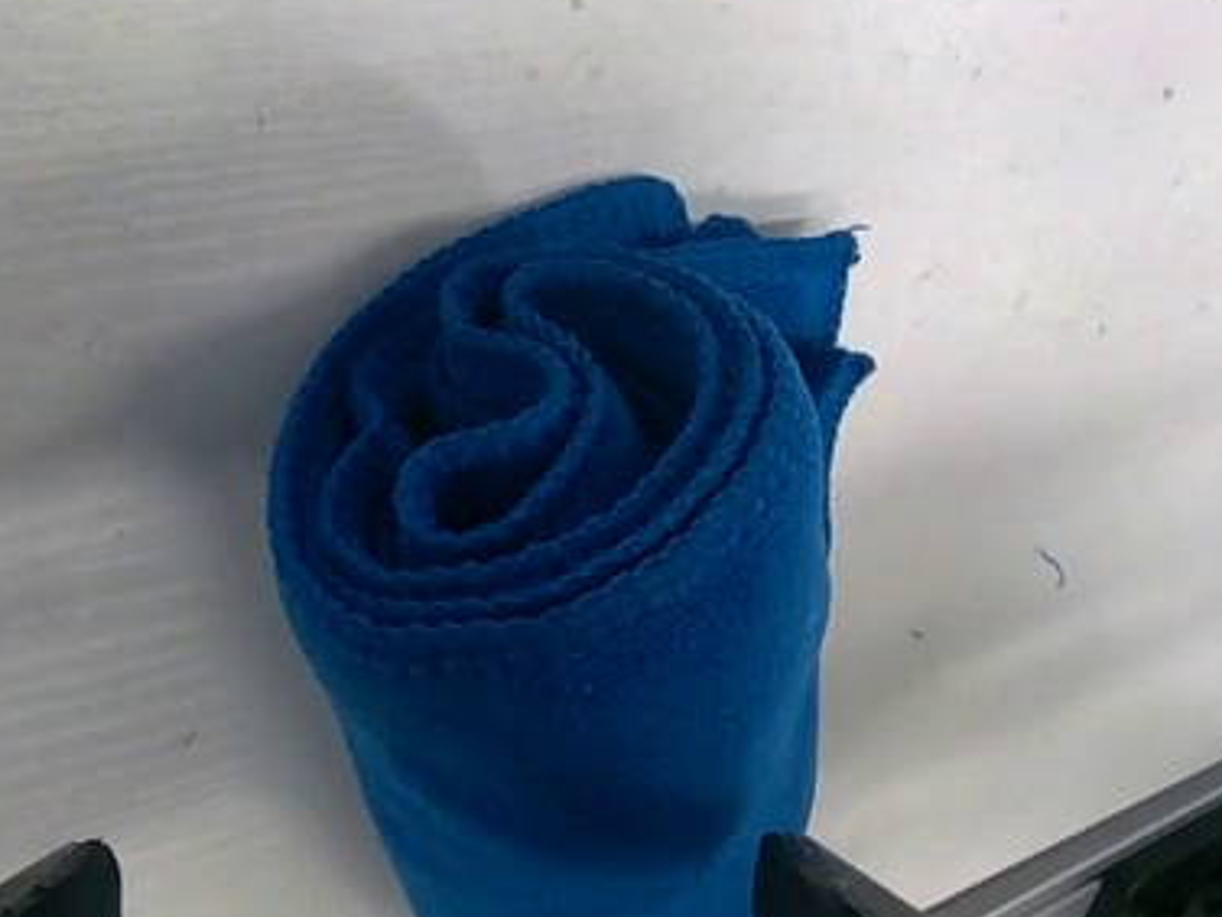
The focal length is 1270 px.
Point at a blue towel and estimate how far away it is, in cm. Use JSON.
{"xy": [557, 531], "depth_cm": 14.3}
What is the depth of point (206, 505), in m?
0.17
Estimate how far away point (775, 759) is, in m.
0.16
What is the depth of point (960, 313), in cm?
23.4
